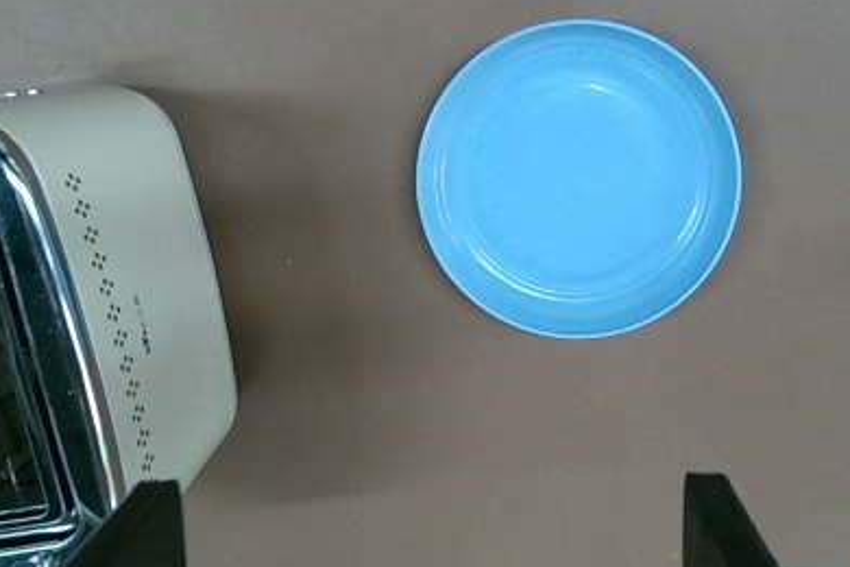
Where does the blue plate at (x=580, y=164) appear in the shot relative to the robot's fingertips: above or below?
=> above
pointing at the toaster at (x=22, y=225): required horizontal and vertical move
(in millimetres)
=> left 196 millimeters, then up 22 millimeters
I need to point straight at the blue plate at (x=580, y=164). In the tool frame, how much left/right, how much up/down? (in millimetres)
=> right 65 millimeters, then up 36 millimeters
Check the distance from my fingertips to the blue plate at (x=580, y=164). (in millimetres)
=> 379 millimeters
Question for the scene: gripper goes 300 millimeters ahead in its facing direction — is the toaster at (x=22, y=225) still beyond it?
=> no
